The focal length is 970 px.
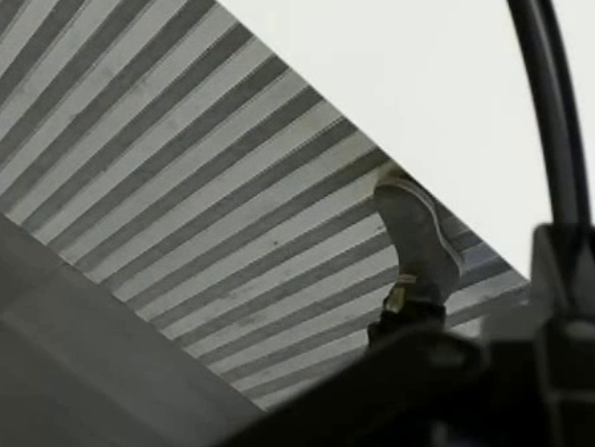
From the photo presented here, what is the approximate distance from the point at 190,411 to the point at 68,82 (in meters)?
1.198

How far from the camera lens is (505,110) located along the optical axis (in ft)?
1.174

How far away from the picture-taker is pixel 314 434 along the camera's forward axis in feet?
0.345

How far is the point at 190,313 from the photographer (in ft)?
7.673

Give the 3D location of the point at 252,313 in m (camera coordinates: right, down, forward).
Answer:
(-0.096, 0.202, 2.221)

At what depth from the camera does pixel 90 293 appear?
2.432 meters

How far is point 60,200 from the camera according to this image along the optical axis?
2188 mm

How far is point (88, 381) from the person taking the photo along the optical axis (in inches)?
112.85

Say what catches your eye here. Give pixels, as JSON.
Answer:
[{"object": "black utensil", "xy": [538, 32]}]

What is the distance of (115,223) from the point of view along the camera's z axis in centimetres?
216.1

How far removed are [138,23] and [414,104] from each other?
51.89 inches

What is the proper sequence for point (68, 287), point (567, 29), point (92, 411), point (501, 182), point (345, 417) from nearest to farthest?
1. point (345, 417)
2. point (567, 29)
3. point (501, 182)
4. point (68, 287)
5. point (92, 411)

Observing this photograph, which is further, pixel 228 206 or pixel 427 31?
pixel 228 206

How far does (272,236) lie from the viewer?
1955mm

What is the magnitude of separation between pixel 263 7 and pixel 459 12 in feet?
0.260

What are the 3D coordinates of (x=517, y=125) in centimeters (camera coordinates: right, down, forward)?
(8.3, -3.7, 36.1)

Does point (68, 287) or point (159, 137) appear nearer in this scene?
point (159, 137)

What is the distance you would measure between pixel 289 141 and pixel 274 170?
97mm
